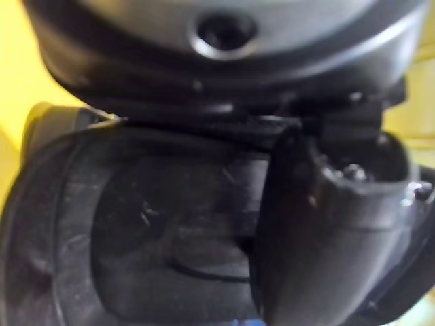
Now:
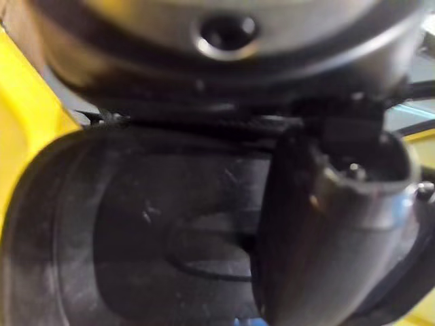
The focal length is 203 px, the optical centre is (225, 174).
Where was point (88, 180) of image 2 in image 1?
moved
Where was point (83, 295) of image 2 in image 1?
moved
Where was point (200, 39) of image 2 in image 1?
moved
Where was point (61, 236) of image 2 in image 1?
moved
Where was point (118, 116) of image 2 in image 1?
on the gripper
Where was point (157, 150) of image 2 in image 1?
moved
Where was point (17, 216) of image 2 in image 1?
moved
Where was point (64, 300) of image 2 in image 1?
moved
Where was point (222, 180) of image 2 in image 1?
moved
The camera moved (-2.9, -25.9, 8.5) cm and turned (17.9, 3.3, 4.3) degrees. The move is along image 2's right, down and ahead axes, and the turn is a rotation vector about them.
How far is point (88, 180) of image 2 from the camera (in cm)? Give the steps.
Match in image 1: it moved, so can't triangulate
Depth ≈ 7.7 cm
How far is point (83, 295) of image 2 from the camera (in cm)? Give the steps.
Match in image 1: it moved, so can't triangulate
Depth ≈ 8.4 cm
